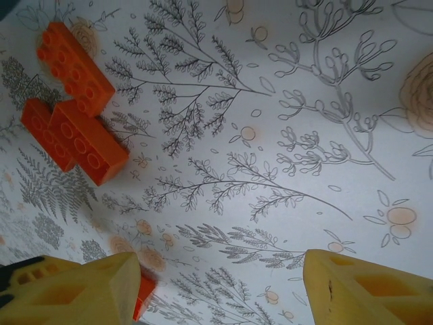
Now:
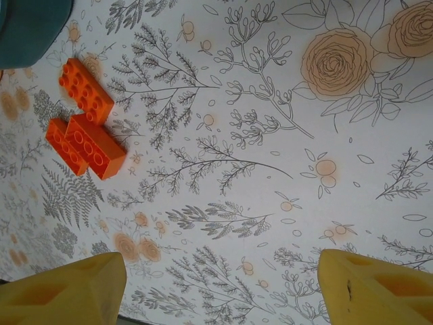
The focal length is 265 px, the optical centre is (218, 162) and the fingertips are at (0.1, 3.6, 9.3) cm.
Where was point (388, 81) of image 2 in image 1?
out of view
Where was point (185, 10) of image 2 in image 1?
out of view
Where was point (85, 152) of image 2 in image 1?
[76, 149]
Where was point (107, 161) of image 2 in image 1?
[107, 167]
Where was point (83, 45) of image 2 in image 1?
[71, 5]
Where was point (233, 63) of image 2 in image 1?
[298, 66]
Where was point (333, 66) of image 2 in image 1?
out of view
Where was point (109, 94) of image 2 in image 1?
[108, 78]
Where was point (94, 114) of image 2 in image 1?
[88, 103]
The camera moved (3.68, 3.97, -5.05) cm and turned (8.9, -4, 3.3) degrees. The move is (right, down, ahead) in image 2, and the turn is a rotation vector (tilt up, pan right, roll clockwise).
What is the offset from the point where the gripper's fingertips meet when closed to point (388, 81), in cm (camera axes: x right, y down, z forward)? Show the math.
In image 1: out of view, so can't triangulate
Depth ≈ 14.6 cm
Right of the camera = (x - centre x) · depth / focal length = (388 - 218) · 14.6 / 265 = 9.4 cm
Down from the camera = (y - centre y) · depth / focal length = (81 - 162) · 14.6 / 265 = -4.5 cm
Offset = (right, down, depth) - fingertips = (9.4, -4.5, 14.6) - (0.1, 3.6, 9.3) = (9.3, -8.1, 5.3) cm
Between the fingers? no
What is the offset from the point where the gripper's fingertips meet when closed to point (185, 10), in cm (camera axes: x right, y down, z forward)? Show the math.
In image 1: out of view, so can't triangulate
Depth ≈ 19.2 cm
Right of the camera = (x - centre x) · depth / focal length = (185 - 218) · 19.2 / 265 = -2.4 cm
Down from the camera = (y - centre y) · depth / focal length = (10 - 162) · 19.2 / 265 = -11.0 cm
Offset = (right, down, depth) - fingertips = (-2.4, -11.0, 19.2) - (0.1, 3.6, 9.3) = (-2.5, -14.6, 9.9) cm
Between the fingers? no
